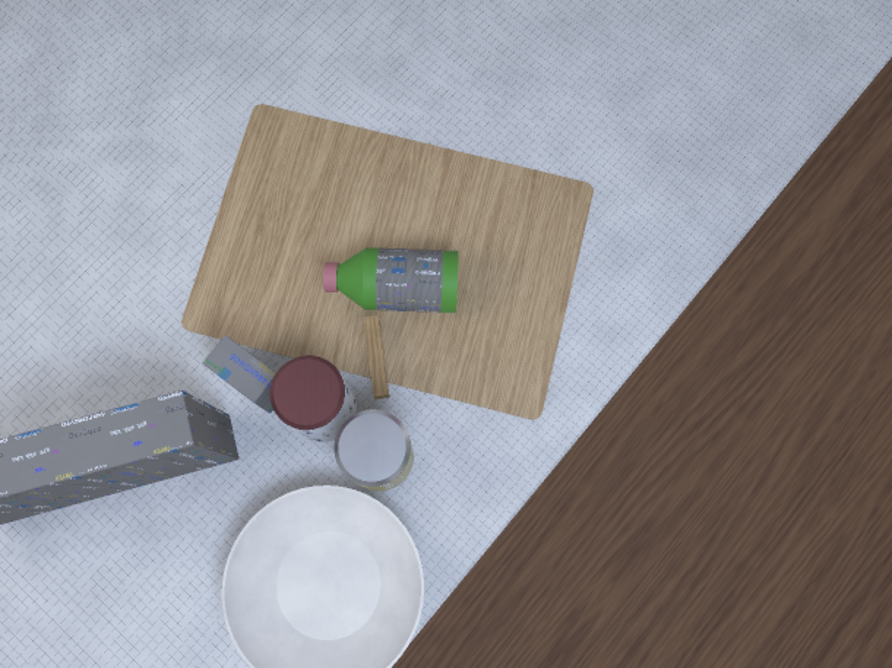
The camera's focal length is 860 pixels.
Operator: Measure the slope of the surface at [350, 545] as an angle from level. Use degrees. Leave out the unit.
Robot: 1
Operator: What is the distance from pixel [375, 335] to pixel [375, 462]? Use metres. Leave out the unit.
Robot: 0.16
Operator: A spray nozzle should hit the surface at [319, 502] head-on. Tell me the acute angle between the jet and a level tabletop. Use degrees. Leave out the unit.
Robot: 41
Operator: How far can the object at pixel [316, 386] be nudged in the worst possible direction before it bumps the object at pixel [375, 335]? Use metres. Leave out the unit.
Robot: 0.02
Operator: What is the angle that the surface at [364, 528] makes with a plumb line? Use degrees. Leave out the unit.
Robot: 49
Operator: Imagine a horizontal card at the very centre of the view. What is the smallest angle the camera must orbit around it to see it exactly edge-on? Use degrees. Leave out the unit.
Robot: 78
